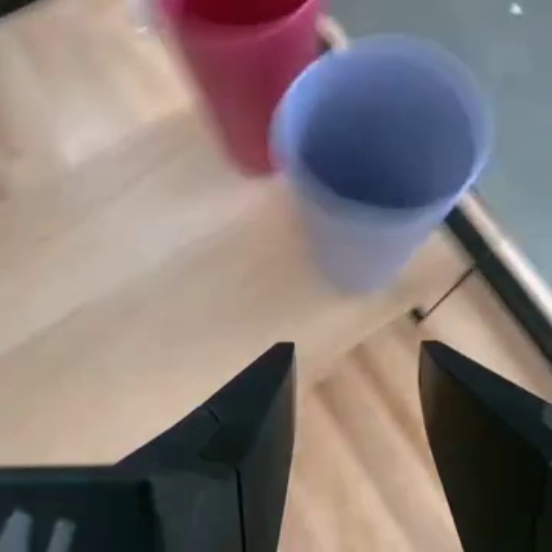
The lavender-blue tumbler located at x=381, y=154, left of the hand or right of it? right
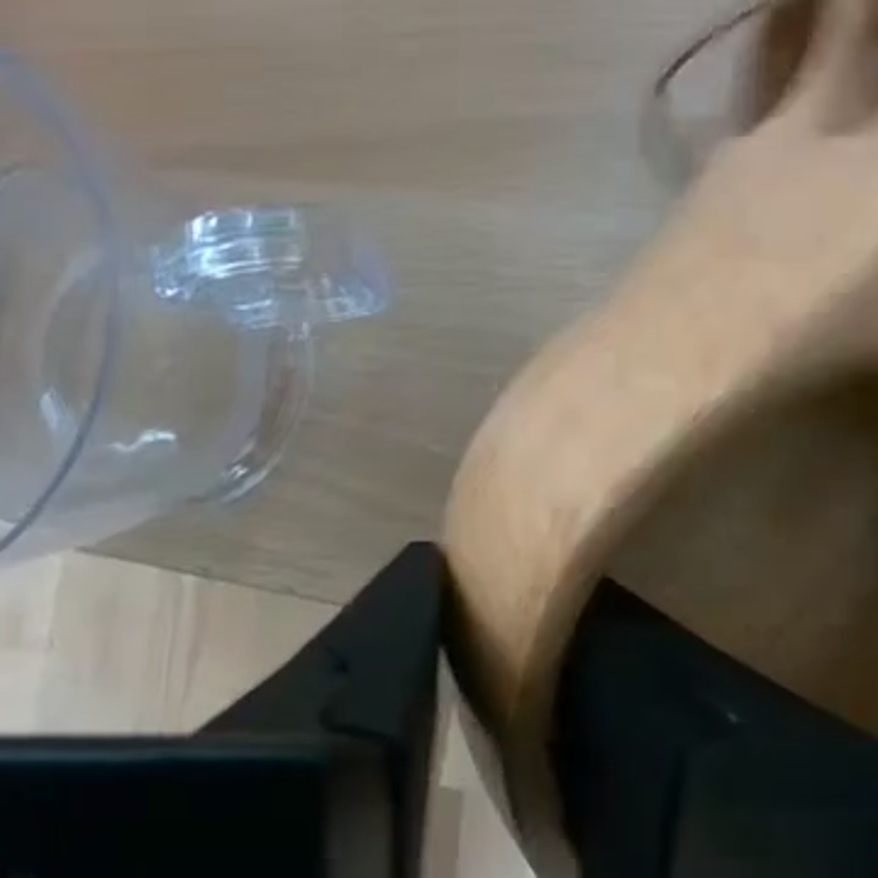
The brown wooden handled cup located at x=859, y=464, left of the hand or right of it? right
